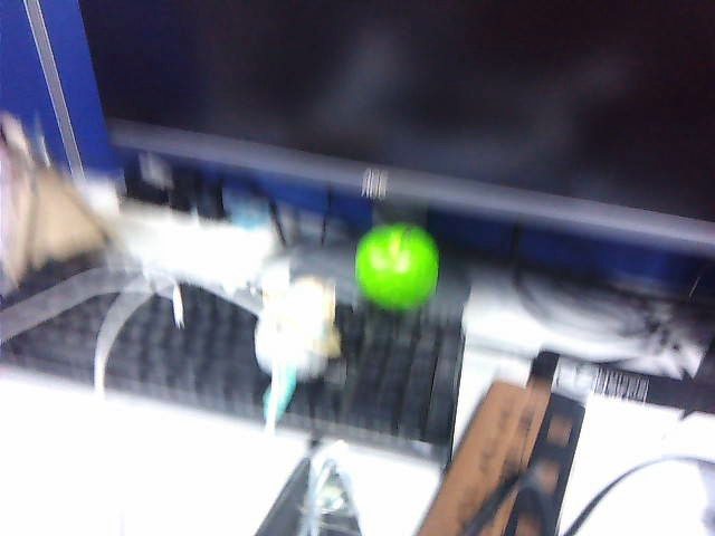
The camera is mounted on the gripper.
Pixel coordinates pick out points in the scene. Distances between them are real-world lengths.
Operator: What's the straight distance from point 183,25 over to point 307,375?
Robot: 0.329 meters
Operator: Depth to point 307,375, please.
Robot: 0.384 meters
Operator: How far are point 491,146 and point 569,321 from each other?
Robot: 0.215 meters
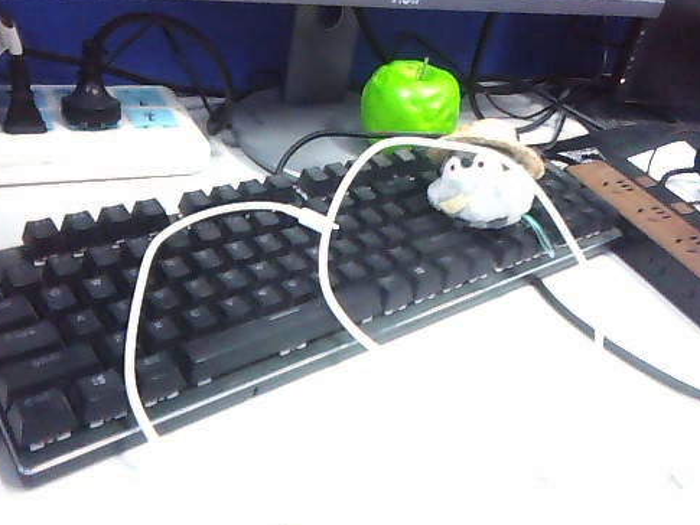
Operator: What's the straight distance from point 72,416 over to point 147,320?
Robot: 0.059 meters
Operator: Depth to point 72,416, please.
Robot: 0.269 meters
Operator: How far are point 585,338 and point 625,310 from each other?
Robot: 0.054 meters
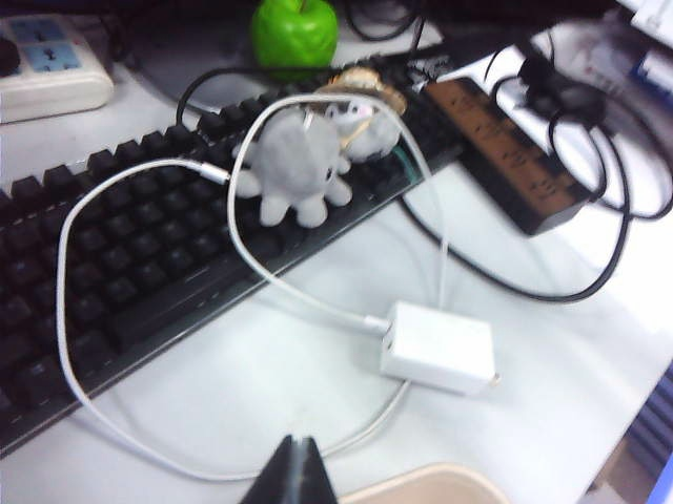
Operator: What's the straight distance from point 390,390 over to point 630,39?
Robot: 0.621 meters
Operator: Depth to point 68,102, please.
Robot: 0.378 meters
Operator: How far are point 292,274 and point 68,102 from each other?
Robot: 0.225 meters
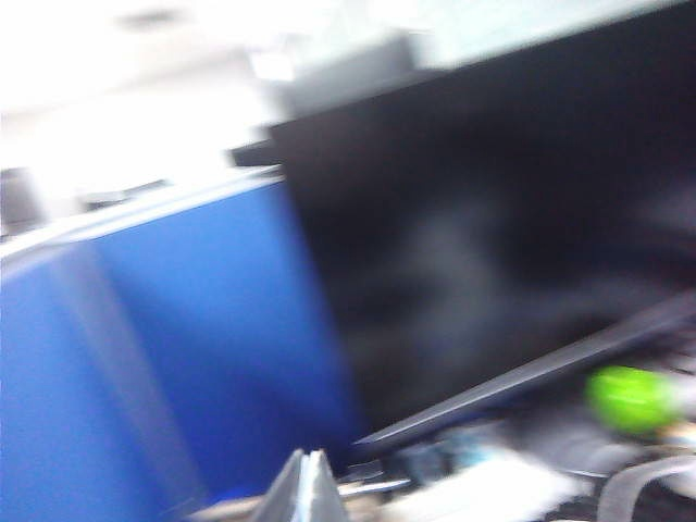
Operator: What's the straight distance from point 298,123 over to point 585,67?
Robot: 0.313 meters
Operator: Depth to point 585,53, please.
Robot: 0.525 meters
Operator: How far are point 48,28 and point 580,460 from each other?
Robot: 2.398 meters
